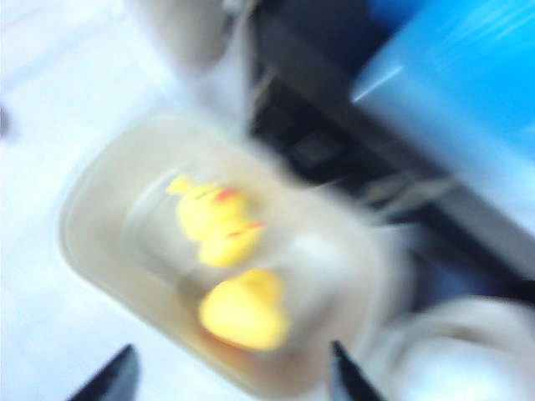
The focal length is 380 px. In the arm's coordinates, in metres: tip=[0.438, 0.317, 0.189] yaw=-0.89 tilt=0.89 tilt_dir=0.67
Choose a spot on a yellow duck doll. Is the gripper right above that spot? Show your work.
Yellow duck doll: at (212, 213)
Spot straight below the gripper: (253, 339)
Gap right in the image ≈ -0.025 m
Gap up in the image ≈ 0.068 m
Image right, in the arm's axes = (cos(yaw), sin(yaw)) = (cos(-0.89), sin(-0.89)) = (0.629, -0.777)
Image up, in the arm's axes = (-sin(yaw), cos(yaw)) = (0.777, 0.629)
Move = gap right × image right + gap up × image up = -0.025 × (0.629, -0.777) + 0.068 × (0.777, 0.629) = (0.037, 0.062) m
Target = tip + move = (0.438, 0.317) + (0.037, 0.062) = (0.475, 0.379) m
Distance to move = √(0.037² + 0.062²) = 0.072 m
Lined up (within 0.02 m)? 0.072 ≥ 0.02, so no
